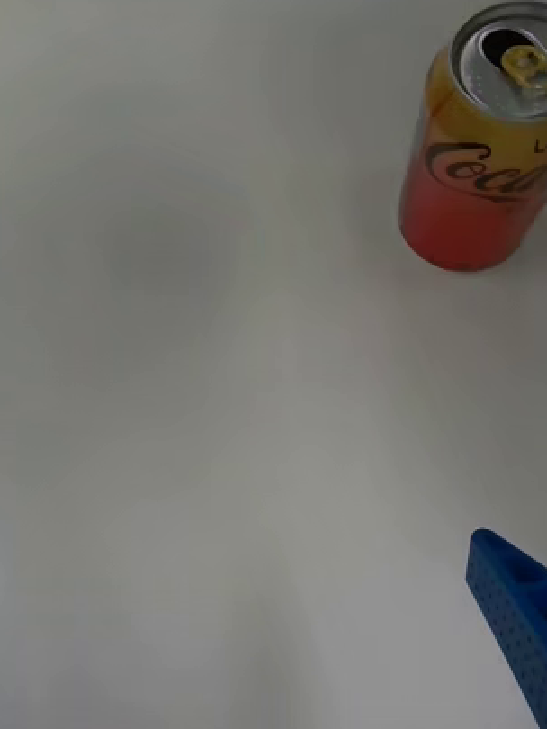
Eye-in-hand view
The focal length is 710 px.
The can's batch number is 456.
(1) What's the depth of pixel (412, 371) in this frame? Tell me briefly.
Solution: 35.6 centimetres from the camera.
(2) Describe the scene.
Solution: A red and yellow Coca-Cola can stands on a plain white surface at the upper right. Part of a blue gripper finger shows at the lower right. The rest of the surface is empty.
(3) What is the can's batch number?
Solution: The can's batch number is 456.
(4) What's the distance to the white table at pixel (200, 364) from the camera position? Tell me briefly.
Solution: The depth is 36.5 centimetres.
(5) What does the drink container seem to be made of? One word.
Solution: Metal
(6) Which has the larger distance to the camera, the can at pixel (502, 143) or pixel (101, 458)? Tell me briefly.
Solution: It's pixel (101, 458).
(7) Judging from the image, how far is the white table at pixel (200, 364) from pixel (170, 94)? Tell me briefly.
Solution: Estimated: 17.3 centimetres.
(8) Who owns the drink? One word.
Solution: Unknown
